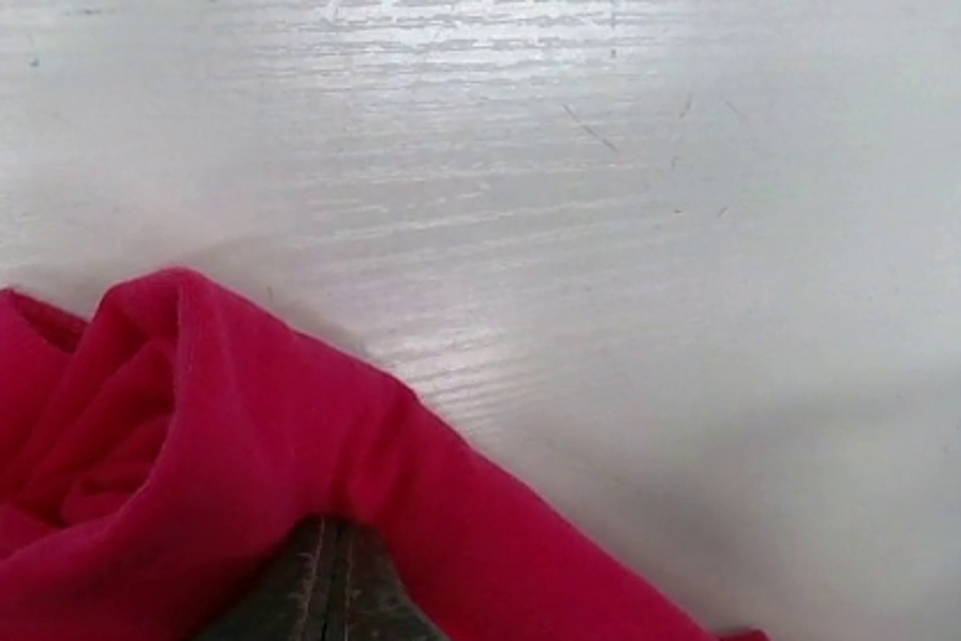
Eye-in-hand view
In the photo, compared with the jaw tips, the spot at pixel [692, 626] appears lower.
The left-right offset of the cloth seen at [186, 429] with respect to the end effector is 0.021m to the left.
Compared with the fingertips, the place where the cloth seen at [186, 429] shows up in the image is higher.
